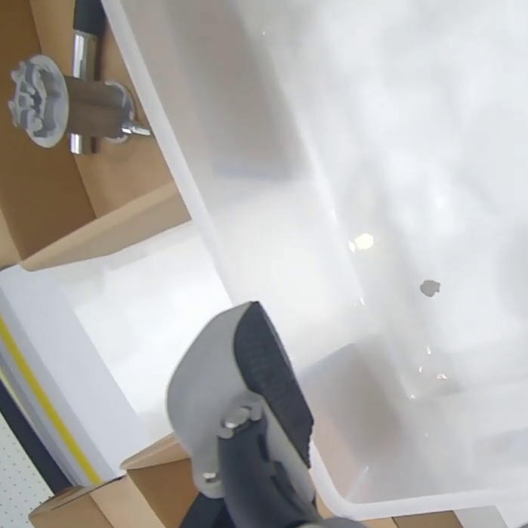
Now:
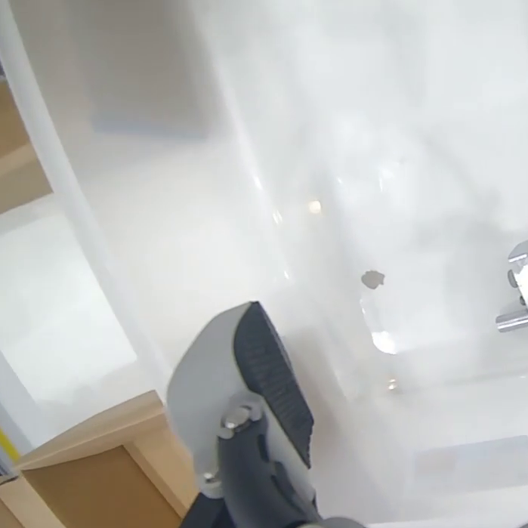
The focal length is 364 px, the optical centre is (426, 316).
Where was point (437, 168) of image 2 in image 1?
[482, 187]
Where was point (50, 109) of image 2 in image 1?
[186, 160]
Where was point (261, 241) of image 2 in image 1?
[334, 260]
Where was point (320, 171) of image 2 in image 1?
[382, 198]
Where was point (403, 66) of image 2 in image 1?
[449, 105]
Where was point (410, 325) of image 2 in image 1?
[464, 327]
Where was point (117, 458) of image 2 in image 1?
hidden
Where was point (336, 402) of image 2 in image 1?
[400, 401]
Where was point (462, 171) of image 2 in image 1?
[504, 187]
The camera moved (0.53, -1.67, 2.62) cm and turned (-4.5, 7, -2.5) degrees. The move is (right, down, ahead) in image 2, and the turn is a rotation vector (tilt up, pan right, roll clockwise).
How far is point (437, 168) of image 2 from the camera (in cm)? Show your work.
Match in image 1: (482, 187)
Lens distortion: small
With the camera's turn undone = (482, 187) rotated by (4.5, -7, 2.5) degrees = (444, 157)
Parallax in y = 157 - 168 = -11 px
Pixels from centre = 157 - 316 = -159 px
Depth = (focal length × move down - pixels from centre × move ahead) / parallax = (364 × (-1.67) - (-159) × 2.62) / (-11) = (-607.88 - (-416.58)) / (-11) = -191.3 / (-11) = 17.4 cm
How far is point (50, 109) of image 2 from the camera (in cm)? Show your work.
Match in image 1: (186, 160)
Lens distortion: too large to triangulate
Depth by eye ≈ 11.4 cm
